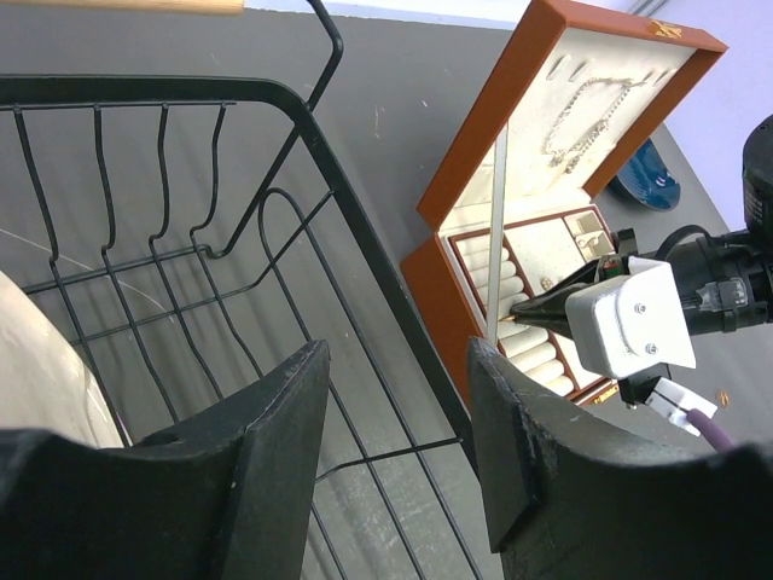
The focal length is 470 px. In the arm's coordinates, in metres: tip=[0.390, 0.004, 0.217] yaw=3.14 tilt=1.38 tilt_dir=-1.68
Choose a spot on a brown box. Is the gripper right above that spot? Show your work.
Brown box: pixel (586, 79)
Where the gripper would land: (260, 446)
Gap right in the picture: about 0.165 m
Gap up in the picture: about 0.241 m
Picture right, in the arm's axes = (cos(yaw), sin(yaw)) = (cos(3.14), sin(3.14)) = (-1.000, 0.002)
Picture up, in the arm's axes = (-sin(yaw), cos(yaw)) = (-0.002, -1.000)
Move = gap right * picture right + gap up * picture up = 0.165 * (-1.000, 0.002) + 0.241 * (-0.002, -1.000) = (-0.165, -0.241) m
Goal = tip + move = (0.390, 0.004) + (-0.165, -0.241) = (0.225, -0.237) m
Distance to move = sqrt((-0.165)^2 + (-0.241)^2) = 0.292 m
Lined up (within 0.02 m)? 0.292 >= 0.02, so no
